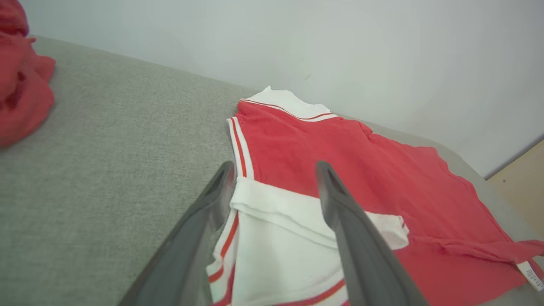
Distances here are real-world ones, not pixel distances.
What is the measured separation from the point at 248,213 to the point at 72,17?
0.50 metres

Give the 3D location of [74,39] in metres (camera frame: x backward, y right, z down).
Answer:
(-0.366, -0.379, -0.234)

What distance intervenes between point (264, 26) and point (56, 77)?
362 mm

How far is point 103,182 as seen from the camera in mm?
133

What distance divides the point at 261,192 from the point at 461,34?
0.70 m

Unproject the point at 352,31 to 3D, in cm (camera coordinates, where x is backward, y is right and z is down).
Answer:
(-45.9, 18.1, -29.8)

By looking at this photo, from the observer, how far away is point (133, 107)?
0.633 feet

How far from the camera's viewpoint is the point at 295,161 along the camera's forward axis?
0.699 ft

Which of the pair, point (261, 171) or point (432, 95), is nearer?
point (261, 171)

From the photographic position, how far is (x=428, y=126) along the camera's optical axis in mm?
714

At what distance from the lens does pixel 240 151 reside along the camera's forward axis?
0.20 m

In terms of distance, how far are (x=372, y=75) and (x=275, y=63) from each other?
26.9cm

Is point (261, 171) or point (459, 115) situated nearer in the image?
point (261, 171)

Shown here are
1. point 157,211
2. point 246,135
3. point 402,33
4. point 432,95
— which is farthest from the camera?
point 432,95

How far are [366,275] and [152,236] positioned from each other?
0.391 feet

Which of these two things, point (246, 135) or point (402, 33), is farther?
point (402, 33)

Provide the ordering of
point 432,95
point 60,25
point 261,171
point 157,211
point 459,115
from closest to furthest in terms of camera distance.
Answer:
point 157,211
point 261,171
point 60,25
point 432,95
point 459,115

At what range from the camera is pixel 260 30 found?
0.42 meters

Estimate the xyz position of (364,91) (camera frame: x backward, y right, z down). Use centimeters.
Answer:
(-57.1, 25.5, -19.9)

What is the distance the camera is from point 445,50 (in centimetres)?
53.2

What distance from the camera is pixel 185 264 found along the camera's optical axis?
2.43 inches

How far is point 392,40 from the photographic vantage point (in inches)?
19.24

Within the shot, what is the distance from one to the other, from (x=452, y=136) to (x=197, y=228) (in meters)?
1.02
